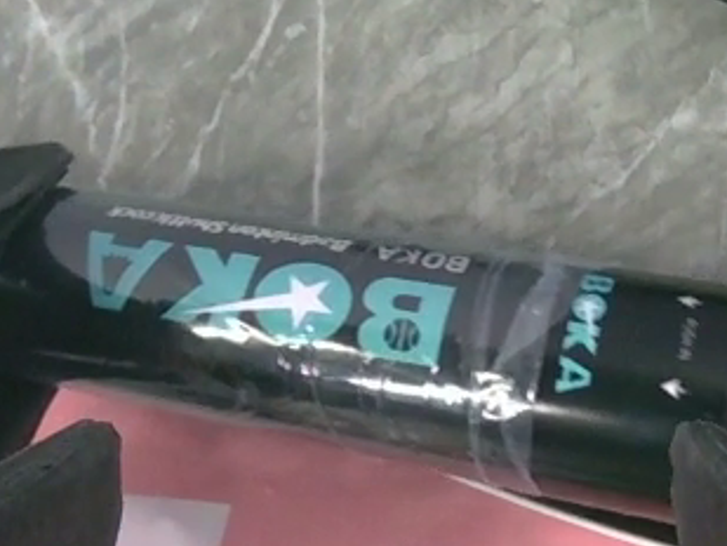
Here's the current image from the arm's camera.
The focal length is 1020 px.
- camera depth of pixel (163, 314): 288 millimetres
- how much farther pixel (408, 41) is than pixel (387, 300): 108 millimetres
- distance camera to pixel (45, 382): 317 millimetres
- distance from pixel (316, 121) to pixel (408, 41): 46 millimetres
